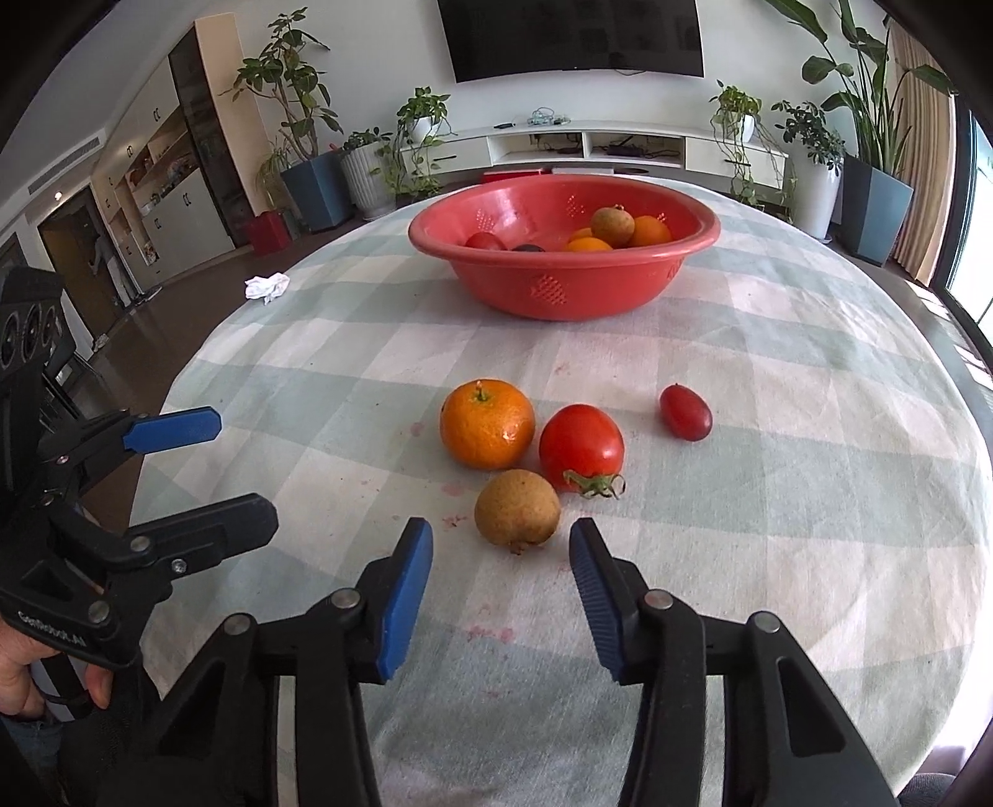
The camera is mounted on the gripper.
**Question:** Suppose the round brown fruit at <519, 508> gets carried past the small oval red tomato at <687, 416> to its far side. Would it go right or left across the image?
**Answer:** Right.

**Question:** From the camera's viewpoint, should the round brown fruit at <519, 508> be moved right or left to close the sideways gap to the small oval red tomato at <687, 416>?
**Answer:** Right.

